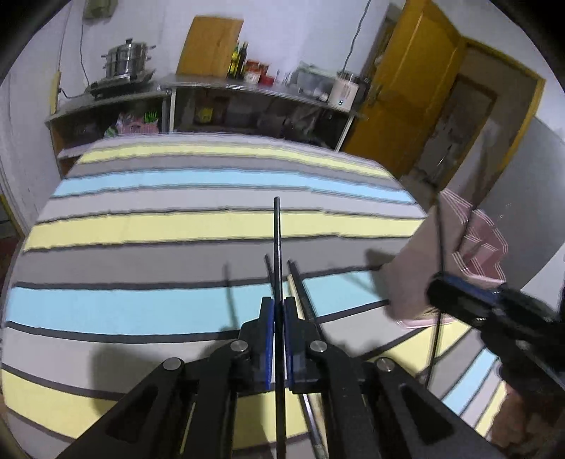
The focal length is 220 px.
Operator: does the camera sit more than 0.1 meters from the surface at 427,262
Return a boolean.
Robot: True
Operator: does the camera sit more than 0.3 meters from the surface at 263,264
Return a boolean.
Robot: False
Operator: does the camera sit more than 0.6 meters from the surface at 116,169
Return a boolean.
Robot: False
